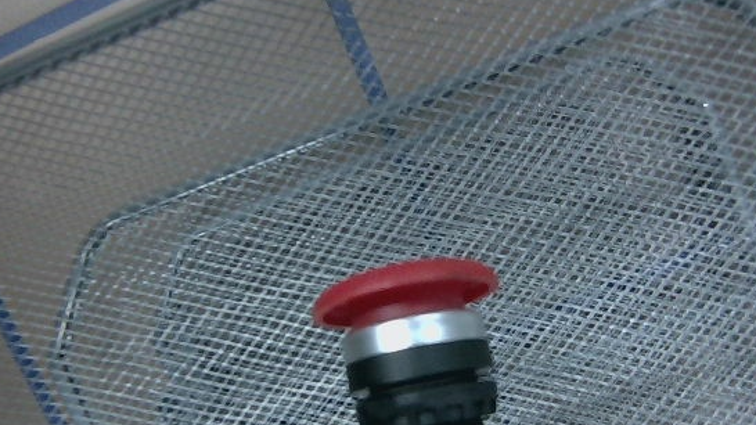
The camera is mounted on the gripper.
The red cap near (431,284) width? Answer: 0.01 metres.
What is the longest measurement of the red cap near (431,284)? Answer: 0.04 metres.
